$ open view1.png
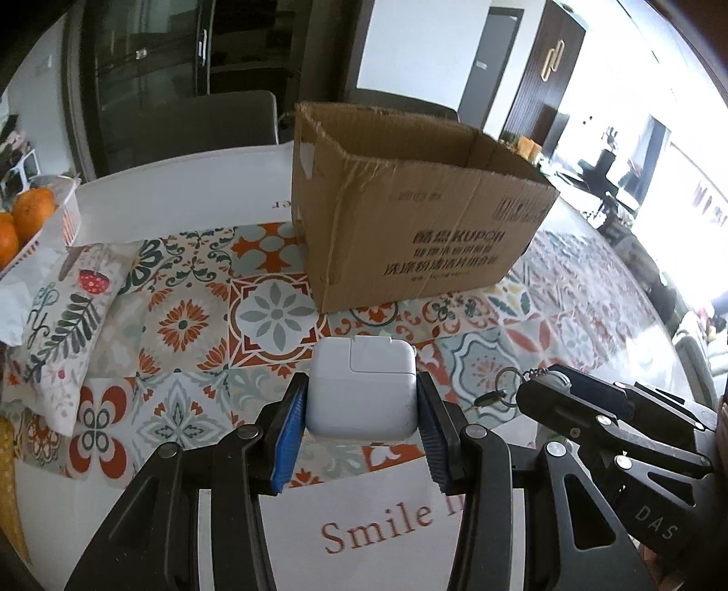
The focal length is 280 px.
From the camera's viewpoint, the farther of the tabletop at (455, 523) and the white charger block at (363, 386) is the tabletop.
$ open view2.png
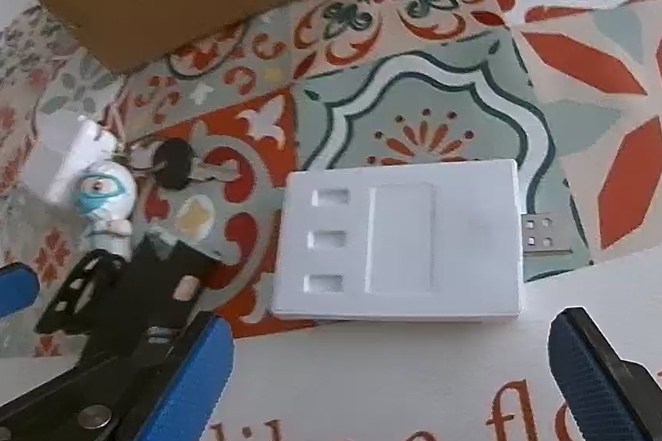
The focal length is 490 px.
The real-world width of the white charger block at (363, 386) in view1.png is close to four centimetres.
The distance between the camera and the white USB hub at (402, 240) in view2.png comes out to fourteen centimetres.
